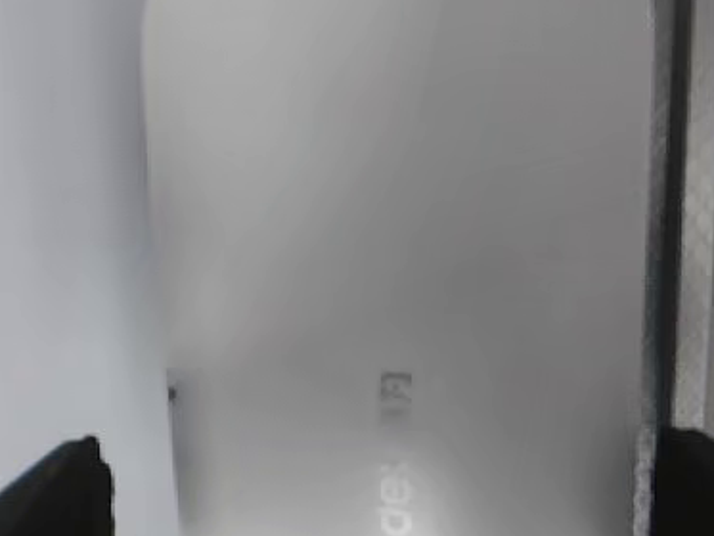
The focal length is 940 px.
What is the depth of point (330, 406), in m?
0.122
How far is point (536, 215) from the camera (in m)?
0.113
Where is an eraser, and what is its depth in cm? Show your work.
Pixel: (401, 318)
Edges: (167, 346), (644, 346)
Size in the image = 644 − 167 = 477 px
Physical size ≈ 6.1 cm
Depth = focal length × physical size ÷ size in the image = 940 × 6.1 ÷ 477 = 12.0 cm
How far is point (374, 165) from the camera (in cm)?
11.4
